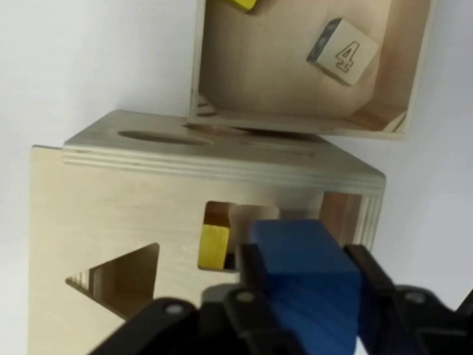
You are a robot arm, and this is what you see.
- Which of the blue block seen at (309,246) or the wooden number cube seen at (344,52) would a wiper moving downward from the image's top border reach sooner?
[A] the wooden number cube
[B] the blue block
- A
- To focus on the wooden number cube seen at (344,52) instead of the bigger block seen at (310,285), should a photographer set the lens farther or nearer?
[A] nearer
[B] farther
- B
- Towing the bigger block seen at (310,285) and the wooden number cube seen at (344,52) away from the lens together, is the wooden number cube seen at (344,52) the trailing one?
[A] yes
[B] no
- B
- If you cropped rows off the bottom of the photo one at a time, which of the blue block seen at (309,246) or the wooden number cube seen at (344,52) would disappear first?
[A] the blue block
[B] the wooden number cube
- A
